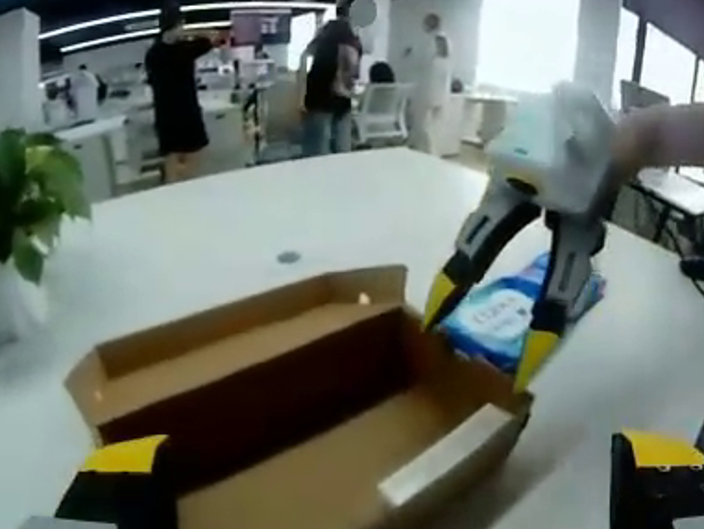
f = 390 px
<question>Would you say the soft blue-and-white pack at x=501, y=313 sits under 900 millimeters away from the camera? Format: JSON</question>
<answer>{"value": true}</answer>
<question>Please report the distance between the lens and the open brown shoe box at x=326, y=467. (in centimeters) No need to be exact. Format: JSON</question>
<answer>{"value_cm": 30}</answer>
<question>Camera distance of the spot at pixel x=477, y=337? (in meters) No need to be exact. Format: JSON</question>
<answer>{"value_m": 0.39}</answer>
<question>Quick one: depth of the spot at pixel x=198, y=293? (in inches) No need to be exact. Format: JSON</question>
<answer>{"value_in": 21}</answer>
